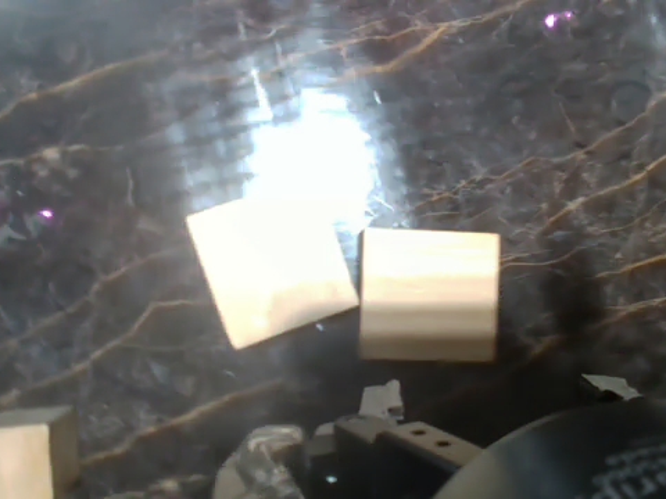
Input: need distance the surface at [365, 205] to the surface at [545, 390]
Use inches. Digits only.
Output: 4.6
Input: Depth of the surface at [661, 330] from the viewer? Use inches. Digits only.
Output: 10.9
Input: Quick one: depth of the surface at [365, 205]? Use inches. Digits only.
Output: 10.8
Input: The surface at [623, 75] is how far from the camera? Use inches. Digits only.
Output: 10.9
